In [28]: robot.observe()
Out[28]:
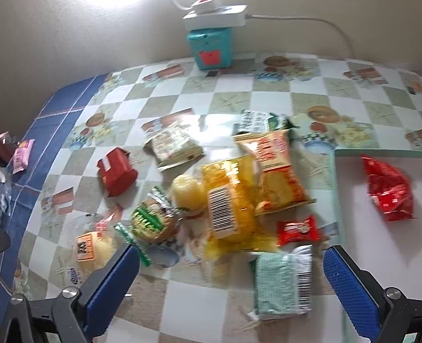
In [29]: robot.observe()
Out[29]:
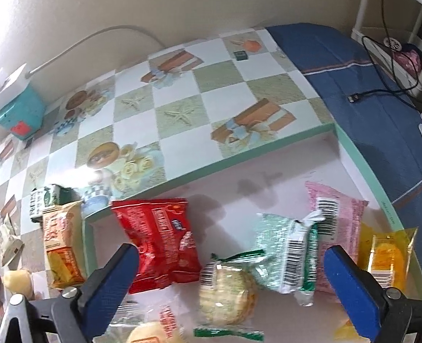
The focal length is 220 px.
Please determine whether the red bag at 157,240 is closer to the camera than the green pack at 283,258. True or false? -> False.
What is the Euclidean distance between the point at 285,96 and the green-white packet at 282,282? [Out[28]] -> ~28.5 cm.
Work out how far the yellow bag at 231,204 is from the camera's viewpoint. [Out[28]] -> ~20.9 cm.
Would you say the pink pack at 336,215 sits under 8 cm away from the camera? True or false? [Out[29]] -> False.
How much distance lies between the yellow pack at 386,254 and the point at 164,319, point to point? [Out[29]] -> ~18.7 cm.
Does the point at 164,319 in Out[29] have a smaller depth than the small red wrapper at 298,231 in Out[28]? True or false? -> True.
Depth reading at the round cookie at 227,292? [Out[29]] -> ~14.7 cm.
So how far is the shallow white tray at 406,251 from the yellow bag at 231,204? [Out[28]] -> ~21.6 cm.
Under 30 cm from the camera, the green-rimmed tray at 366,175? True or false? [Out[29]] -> True.
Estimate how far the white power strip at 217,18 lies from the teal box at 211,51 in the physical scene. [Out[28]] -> ~6.9 cm.
